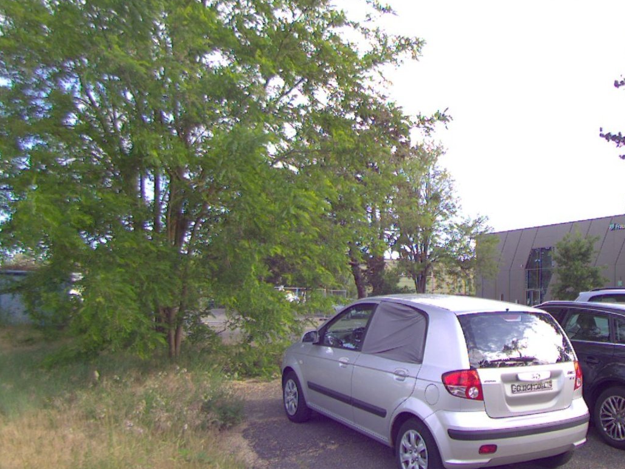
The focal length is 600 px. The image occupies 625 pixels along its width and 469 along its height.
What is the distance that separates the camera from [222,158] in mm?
6813

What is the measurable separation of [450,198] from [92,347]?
41713mm

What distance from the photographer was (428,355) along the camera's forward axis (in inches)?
177

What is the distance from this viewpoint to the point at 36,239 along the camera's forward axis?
7285mm

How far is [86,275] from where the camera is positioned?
688 centimetres

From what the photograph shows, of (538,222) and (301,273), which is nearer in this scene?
(301,273)

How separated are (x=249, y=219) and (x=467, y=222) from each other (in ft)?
131

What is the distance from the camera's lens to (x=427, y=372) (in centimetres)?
450

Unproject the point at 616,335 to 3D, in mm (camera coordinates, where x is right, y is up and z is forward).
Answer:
(3203, -1012, 5897)

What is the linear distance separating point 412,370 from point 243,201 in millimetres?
3470

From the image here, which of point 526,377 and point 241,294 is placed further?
point 241,294

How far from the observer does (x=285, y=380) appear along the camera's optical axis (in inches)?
275

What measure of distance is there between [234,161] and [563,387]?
13.5ft

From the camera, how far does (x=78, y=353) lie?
867cm

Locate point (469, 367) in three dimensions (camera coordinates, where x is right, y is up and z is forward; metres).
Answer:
(1.17, -0.94, 4.27)

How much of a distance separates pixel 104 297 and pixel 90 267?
1.41 ft

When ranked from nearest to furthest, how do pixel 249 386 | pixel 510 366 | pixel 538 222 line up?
pixel 510 366 → pixel 249 386 → pixel 538 222

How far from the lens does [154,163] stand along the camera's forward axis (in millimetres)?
7991

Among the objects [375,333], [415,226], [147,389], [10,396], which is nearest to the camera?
[375,333]

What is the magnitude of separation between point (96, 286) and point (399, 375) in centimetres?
365

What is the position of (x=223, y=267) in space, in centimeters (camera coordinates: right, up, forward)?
(-130, -48, 921)

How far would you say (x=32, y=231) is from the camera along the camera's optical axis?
6994 millimetres
